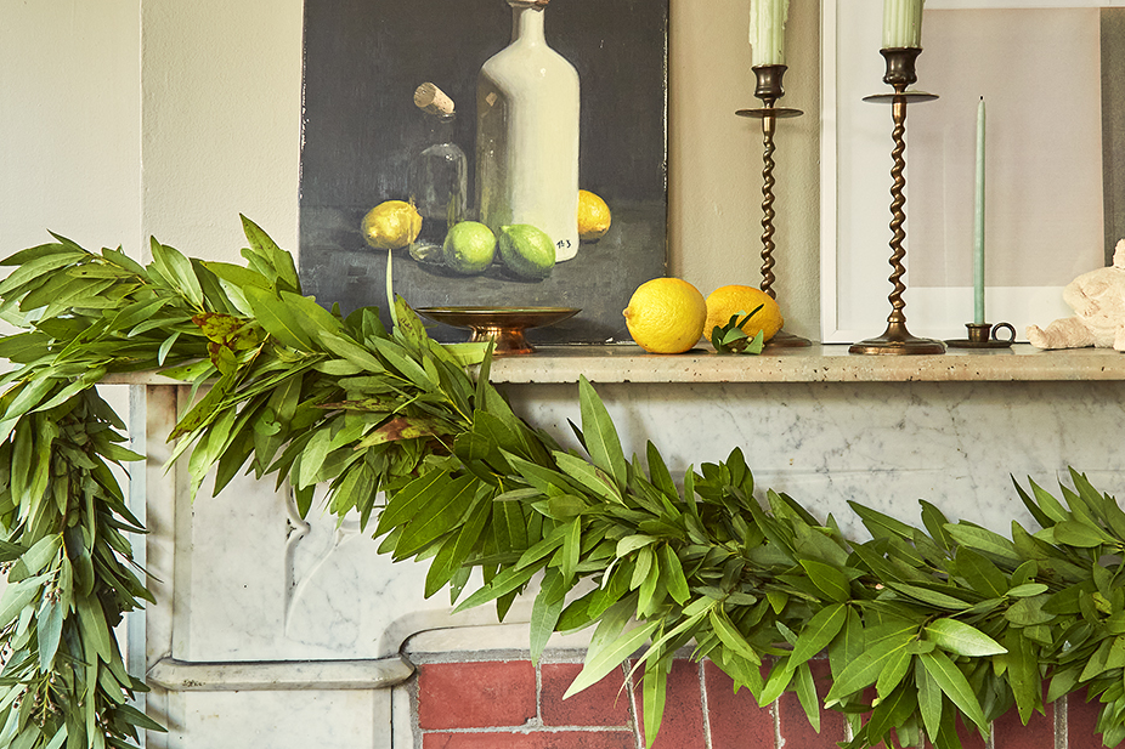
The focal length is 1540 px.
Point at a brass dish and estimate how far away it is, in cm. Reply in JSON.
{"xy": [498, 323], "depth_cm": 128.9}
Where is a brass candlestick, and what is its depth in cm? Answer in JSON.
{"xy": [898, 255], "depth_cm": 132.9}
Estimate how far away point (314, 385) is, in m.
1.257
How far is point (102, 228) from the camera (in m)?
1.504
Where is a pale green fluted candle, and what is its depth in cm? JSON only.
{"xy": [979, 211], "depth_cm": 135.1}
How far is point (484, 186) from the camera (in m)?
1.426
